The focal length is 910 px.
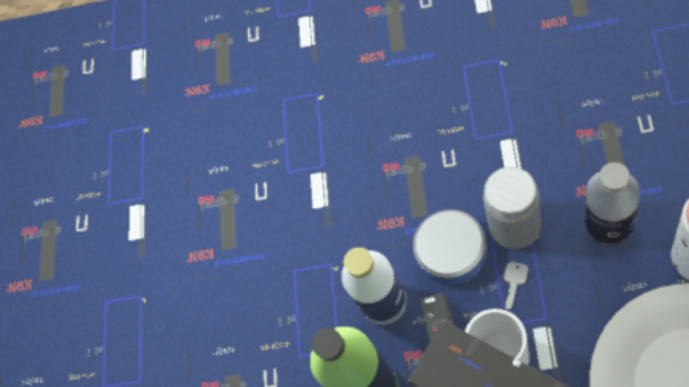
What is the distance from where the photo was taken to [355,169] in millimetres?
1161

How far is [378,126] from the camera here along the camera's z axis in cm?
117.9

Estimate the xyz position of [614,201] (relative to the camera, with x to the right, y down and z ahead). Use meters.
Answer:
(0.286, 0.008, 0.944)

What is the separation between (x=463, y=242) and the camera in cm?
105.0

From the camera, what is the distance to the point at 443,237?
41.66 inches

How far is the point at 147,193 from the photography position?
1217 millimetres

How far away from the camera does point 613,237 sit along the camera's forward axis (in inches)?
39.88

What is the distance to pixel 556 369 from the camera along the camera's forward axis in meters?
1.001

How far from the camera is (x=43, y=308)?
3.877ft

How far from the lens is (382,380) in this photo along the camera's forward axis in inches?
37.39
